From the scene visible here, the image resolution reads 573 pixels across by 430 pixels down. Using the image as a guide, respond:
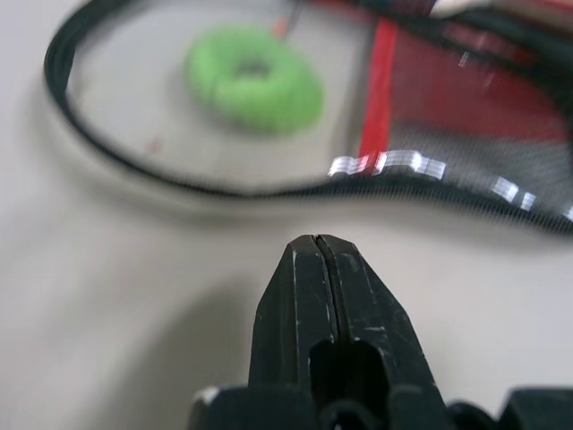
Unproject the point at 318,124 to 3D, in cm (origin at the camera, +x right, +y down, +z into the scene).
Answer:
(1.6, -4.6, 17.3)

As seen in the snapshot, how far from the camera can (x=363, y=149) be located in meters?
0.149

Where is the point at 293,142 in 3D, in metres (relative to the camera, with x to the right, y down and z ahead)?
(0.003, -0.036, 0.165)

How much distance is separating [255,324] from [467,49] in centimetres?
21.0

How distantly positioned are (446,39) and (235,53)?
123 mm

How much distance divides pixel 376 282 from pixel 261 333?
0.082 feet

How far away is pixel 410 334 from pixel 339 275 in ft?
0.056

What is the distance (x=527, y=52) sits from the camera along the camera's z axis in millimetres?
197

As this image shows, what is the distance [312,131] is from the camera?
0.170 metres

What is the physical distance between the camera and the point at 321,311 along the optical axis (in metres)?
0.064

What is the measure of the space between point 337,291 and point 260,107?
11.6 cm

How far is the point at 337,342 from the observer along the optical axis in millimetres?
60

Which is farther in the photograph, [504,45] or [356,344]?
[504,45]

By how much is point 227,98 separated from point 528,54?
174mm

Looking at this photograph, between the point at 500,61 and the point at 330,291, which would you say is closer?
the point at 330,291

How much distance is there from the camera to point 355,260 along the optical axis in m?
0.077

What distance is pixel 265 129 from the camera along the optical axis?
165 millimetres

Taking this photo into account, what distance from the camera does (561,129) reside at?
0.181 meters

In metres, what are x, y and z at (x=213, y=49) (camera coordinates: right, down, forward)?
(-0.036, -0.085, 0.175)

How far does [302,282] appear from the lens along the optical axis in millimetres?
70
